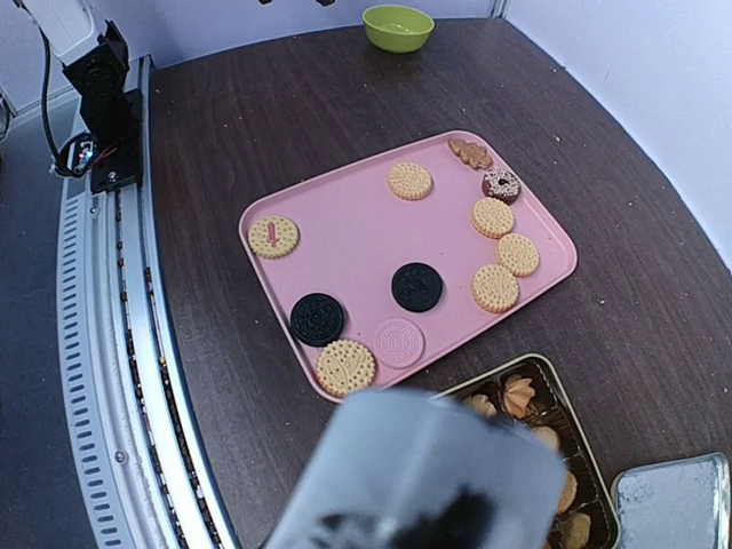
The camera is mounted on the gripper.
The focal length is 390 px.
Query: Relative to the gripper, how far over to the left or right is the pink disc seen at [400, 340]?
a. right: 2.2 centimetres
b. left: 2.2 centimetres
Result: a
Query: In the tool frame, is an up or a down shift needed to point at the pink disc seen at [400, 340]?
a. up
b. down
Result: b
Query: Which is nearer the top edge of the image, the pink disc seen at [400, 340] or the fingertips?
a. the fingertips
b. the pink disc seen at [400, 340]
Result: b
